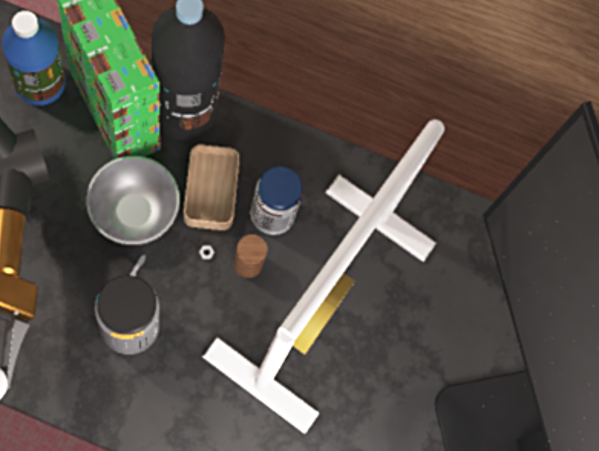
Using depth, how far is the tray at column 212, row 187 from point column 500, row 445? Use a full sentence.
The straight-line distance between the tray at column 212, row 187 and point column 500, row 445 is 1.6 feet.

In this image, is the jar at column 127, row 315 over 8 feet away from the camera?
No

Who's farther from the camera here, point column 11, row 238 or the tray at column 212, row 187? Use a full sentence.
Of point column 11, row 238 and the tray at column 212, row 187, the camera is farther from the tray at column 212, row 187.

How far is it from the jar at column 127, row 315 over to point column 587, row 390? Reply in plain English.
Straight-line distance, the jar at column 127, row 315 to point column 587, row 390: 1.7 feet.

